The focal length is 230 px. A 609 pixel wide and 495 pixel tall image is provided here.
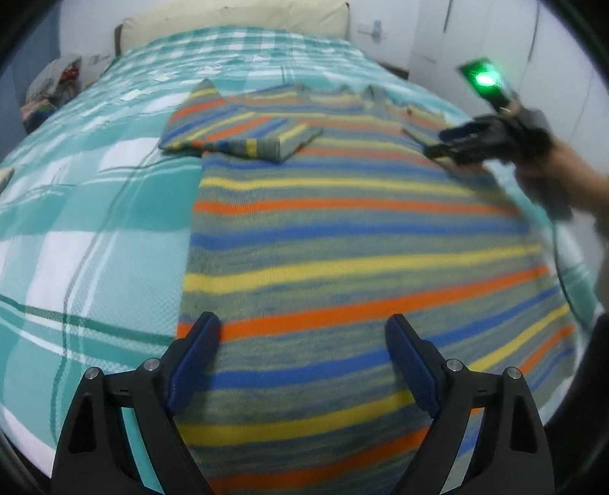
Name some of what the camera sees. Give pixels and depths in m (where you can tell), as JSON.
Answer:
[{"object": "teal plaid bedspread", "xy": [95, 213]}, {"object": "green light", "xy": [485, 77]}, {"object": "cream pillow", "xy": [236, 15]}, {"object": "sweater", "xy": [342, 243], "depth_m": 0.143}]

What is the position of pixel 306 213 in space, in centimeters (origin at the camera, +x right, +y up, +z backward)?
(0.3, 2.6, -15.6)

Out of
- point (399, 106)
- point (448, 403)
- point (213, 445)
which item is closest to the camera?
point (448, 403)

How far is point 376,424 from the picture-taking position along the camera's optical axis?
83 mm

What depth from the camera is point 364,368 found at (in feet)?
0.33

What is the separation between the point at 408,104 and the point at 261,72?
0.34 meters

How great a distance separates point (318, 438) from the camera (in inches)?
3.08

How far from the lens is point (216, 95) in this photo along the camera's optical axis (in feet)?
0.89

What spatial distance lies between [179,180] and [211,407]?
178mm

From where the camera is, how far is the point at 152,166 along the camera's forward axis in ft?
0.64

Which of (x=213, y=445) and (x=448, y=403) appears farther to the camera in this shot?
(x=213, y=445)

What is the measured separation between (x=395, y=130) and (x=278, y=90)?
0.690 feet

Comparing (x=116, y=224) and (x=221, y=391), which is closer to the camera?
(x=221, y=391)

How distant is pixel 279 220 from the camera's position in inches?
5.93

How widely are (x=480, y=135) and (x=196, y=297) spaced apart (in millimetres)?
282

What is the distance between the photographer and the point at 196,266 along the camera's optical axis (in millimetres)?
127

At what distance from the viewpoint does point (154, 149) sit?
21.6 cm

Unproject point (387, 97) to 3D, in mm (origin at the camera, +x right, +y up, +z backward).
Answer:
(161, 289, -347)
